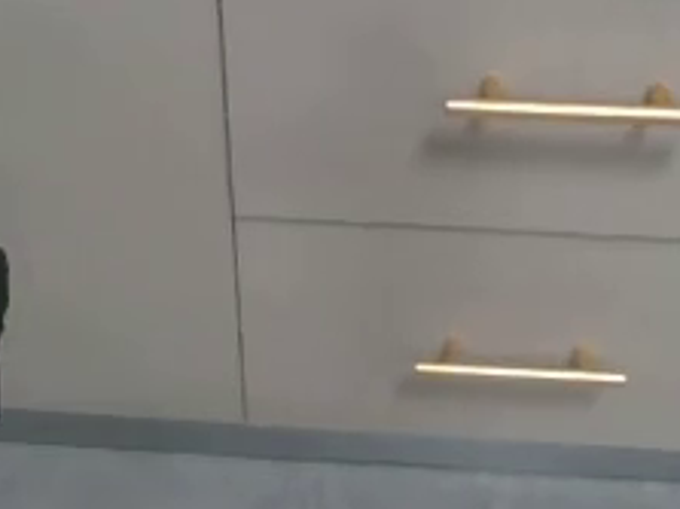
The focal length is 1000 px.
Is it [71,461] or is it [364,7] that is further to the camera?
[71,461]

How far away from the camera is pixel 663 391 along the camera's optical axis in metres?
0.76

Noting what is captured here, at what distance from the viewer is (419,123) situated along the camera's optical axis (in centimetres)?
60.5

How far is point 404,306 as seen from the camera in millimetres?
712

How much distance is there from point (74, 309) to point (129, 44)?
237 millimetres

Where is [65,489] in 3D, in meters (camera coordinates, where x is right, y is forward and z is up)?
(-0.226, 0.807, -0.193)

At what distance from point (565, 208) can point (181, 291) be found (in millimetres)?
274

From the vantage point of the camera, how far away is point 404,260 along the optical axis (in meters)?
0.68

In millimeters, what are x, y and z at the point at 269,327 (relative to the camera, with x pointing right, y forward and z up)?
(-53, 735, -54)

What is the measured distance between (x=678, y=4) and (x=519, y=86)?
0.10m

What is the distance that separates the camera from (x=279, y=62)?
0.58 meters

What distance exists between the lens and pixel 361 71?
581 millimetres

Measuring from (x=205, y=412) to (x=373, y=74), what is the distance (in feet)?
1.12

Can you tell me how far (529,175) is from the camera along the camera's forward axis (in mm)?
628

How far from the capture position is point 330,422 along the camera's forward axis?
0.80m

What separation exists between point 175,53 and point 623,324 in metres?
0.36

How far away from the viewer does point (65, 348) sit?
0.77 meters

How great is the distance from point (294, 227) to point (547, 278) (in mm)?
176

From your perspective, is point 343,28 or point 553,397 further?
point 553,397

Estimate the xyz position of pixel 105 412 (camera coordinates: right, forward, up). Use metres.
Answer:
(-0.193, 0.808, -0.130)
